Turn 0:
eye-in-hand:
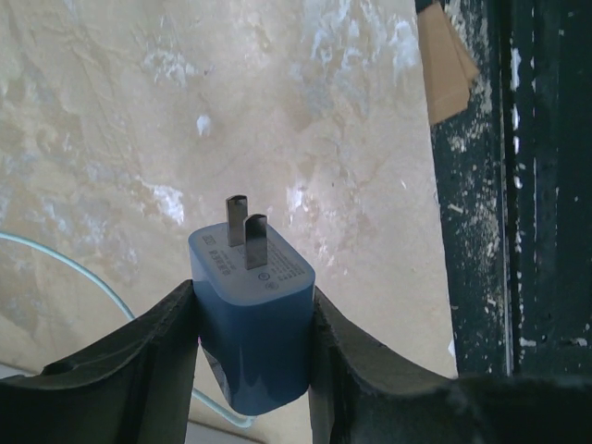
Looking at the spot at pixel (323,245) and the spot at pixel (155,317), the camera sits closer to the spot at pixel (155,317).
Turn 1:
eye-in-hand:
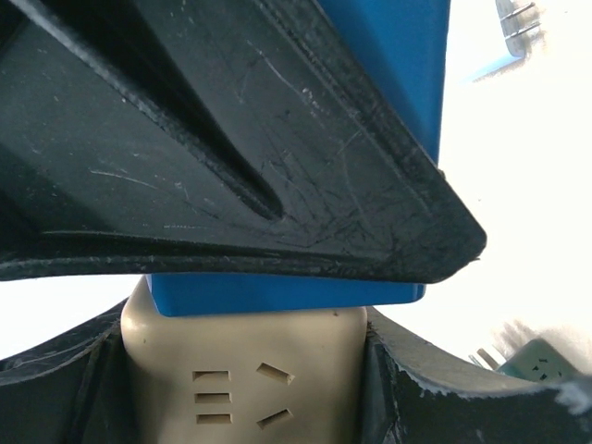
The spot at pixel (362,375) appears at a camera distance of 10 cm.
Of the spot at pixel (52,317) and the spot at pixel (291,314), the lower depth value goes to the spot at pixel (291,314).
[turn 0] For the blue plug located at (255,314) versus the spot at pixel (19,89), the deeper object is the spot at pixel (19,89).
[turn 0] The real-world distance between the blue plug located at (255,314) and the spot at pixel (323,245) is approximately 13 cm.
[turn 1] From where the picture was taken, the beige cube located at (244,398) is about 9 cm away.
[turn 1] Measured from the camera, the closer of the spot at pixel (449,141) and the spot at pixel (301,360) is the spot at pixel (301,360).
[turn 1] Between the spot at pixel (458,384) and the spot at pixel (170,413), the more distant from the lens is the spot at pixel (170,413).
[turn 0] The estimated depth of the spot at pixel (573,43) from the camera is 19 cm.
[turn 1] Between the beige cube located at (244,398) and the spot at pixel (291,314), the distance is 2 cm.
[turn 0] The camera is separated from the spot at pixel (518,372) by 27 cm.
